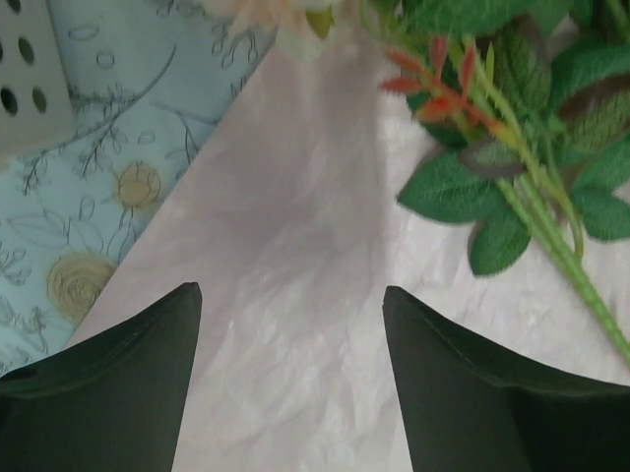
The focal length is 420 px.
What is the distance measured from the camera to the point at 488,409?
0.070 m

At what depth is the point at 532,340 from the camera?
18.9cm

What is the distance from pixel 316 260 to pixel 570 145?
0.098 m

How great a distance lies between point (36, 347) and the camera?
19.2 cm

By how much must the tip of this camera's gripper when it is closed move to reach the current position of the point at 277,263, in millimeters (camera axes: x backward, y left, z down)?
(-28, 9, -9)

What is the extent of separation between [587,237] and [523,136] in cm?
6.6

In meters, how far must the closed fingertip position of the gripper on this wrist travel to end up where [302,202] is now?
0.039

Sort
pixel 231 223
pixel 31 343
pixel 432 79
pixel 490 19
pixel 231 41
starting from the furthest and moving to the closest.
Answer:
pixel 31 343, pixel 231 223, pixel 231 41, pixel 432 79, pixel 490 19

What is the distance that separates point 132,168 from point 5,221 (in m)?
0.062

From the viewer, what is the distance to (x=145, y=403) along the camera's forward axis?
0.307 ft

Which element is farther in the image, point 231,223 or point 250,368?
point 250,368

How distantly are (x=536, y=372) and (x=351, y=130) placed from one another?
0.107 meters

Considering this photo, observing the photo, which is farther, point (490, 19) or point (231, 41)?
point (231, 41)

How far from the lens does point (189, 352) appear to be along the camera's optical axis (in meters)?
0.133

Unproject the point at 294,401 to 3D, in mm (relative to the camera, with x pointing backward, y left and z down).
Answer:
(-200, 10, 79)

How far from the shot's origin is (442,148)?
16.1cm

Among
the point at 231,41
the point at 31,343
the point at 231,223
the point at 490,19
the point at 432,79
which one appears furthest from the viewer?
the point at 31,343

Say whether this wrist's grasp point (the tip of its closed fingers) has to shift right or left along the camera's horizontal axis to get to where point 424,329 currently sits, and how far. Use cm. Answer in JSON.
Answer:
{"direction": "right", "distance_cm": 3.4}

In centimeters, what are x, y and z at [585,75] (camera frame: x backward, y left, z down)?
(-12.8, -8.0, -4.8)

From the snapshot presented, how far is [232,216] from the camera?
6.69 inches

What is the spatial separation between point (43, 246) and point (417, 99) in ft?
0.528

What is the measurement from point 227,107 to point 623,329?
7.55 inches

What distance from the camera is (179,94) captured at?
0.508 feet

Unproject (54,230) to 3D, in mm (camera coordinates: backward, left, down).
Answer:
(-172, 109, -2)

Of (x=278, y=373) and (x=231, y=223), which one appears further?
(x=278, y=373)

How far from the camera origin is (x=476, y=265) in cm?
17.3

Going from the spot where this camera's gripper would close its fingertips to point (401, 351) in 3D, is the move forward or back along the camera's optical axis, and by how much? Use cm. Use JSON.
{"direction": "back", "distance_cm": 2.1}
